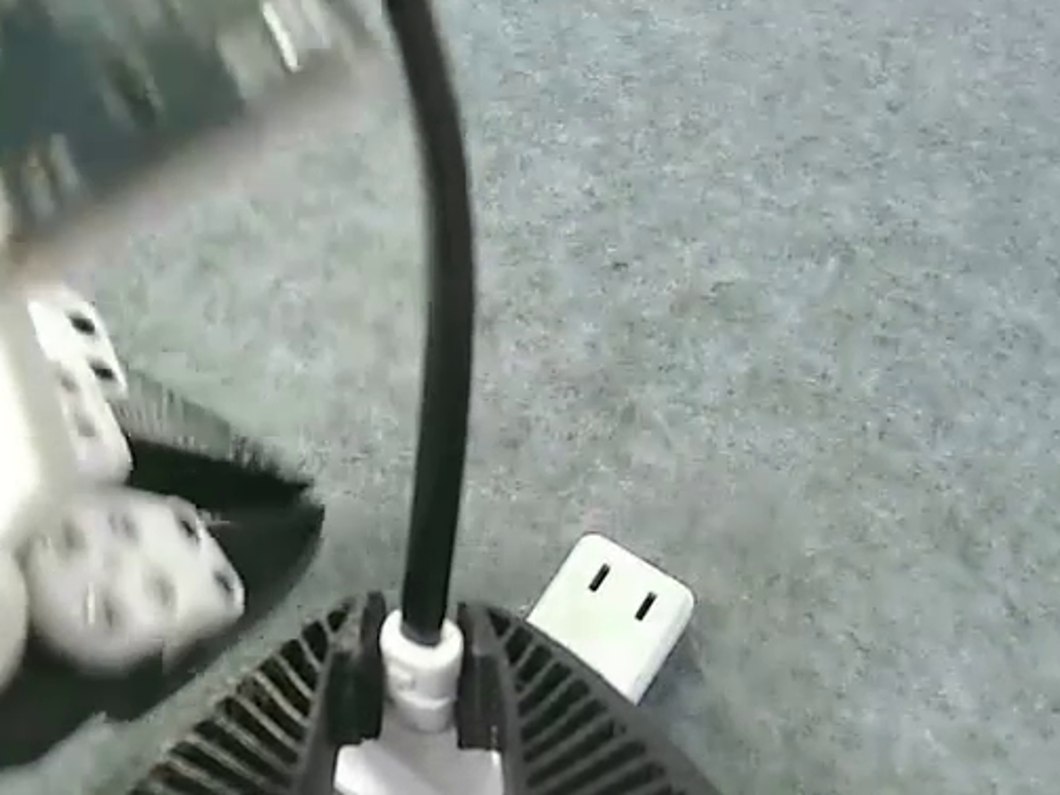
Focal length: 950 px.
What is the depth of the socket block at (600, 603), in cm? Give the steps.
Real size ≈ 3.2 cm
Edges: (557, 574), (671, 651)
Size in pixels = sqrt((671 - 557)^2 + (651 - 574)^2) = 138 px
Depth = focal length * real size / size in pixels = 950 * 3.2 / 138 = 22.0 cm
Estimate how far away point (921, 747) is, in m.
0.22
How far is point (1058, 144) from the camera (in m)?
0.33
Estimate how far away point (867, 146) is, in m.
0.34
